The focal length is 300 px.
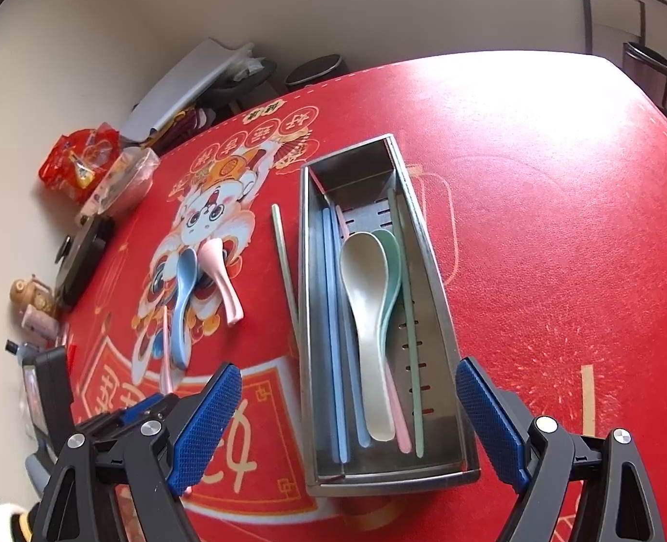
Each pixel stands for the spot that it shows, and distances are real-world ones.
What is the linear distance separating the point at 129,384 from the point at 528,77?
69.9 cm

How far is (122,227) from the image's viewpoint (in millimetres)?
571

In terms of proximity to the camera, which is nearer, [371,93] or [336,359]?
[336,359]

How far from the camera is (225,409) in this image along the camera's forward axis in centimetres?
9.7

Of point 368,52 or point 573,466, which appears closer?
point 573,466

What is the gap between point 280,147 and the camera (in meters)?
0.412

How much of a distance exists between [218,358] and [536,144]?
0.387 m

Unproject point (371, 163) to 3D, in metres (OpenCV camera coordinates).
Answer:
(0.038, -0.108, 0.286)

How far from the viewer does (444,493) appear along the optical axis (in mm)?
138

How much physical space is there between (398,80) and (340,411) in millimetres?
461

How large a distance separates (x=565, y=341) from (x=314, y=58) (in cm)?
130.8

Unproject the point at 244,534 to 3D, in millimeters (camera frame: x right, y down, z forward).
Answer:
(-75, 211, 163)

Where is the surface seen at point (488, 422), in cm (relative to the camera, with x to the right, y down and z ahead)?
(5.0, 4.8, 7.8)

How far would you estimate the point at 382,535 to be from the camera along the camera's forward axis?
135 mm

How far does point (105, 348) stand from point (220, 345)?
286mm

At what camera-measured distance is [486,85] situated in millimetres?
317

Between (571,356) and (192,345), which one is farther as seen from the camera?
(192,345)

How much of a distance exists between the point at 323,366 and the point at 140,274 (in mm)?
380

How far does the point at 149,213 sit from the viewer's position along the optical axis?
52.0 cm

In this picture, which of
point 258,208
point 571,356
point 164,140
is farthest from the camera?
point 164,140

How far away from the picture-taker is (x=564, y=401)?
134mm

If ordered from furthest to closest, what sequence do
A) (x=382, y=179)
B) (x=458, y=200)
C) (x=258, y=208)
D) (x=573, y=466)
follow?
(x=258, y=208), (x=382, y=179), (x=458, y=200), (x=573, y=466)

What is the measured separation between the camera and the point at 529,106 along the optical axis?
269mm
